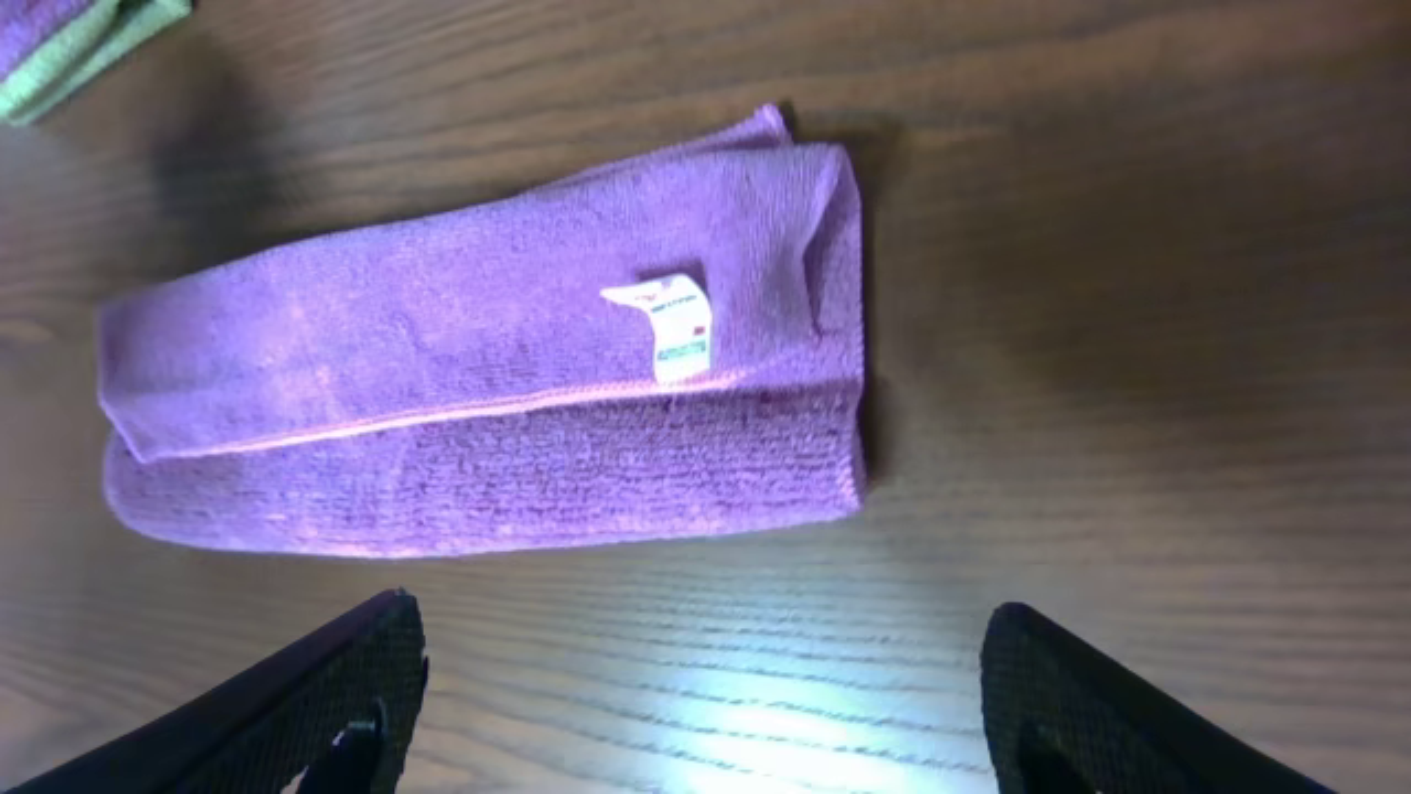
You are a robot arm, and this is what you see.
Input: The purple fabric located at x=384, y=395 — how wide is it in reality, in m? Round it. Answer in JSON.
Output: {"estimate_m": 0.10}
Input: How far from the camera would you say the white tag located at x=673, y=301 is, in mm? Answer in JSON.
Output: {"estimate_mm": 192}
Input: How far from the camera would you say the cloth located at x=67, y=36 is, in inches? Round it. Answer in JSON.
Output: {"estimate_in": 13}
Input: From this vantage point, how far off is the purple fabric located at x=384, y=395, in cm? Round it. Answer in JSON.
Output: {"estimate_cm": 23}
